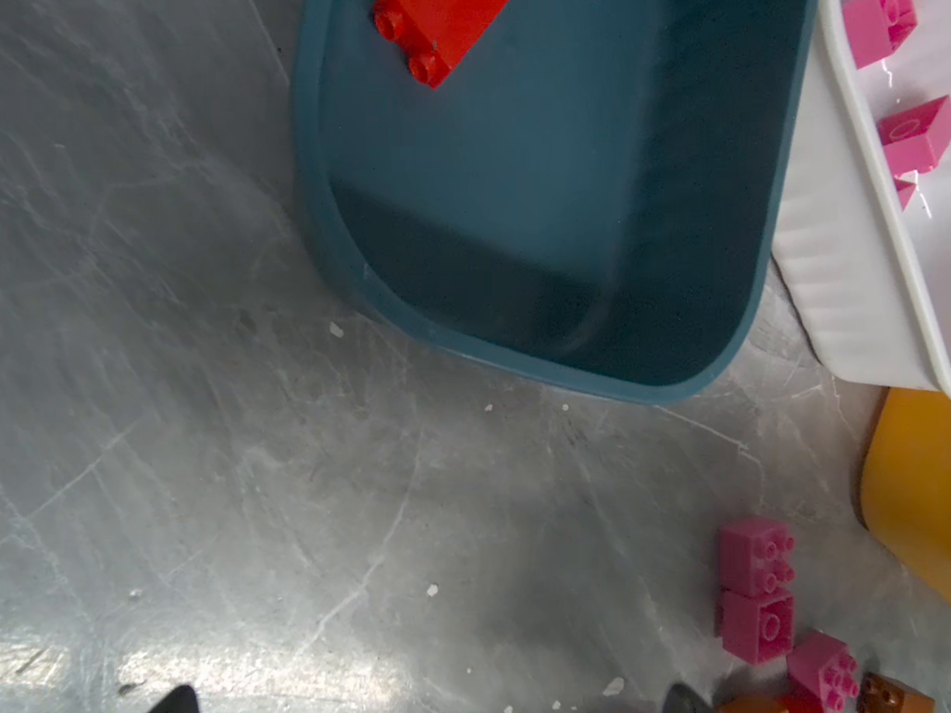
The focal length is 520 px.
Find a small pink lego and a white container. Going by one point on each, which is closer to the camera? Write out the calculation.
Small pink lego: at (918, 130), depth ≈ 28.5 cm
White container: at (882, 308), depth ≈ 24.9 cm
Compare the depths: 24.9 < 28.5
Closer: white container
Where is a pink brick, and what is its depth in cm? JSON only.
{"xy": [758, 541], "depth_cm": 27.1}
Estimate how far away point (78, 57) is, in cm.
14.9
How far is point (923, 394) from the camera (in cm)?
31.5
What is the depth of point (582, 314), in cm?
22.5
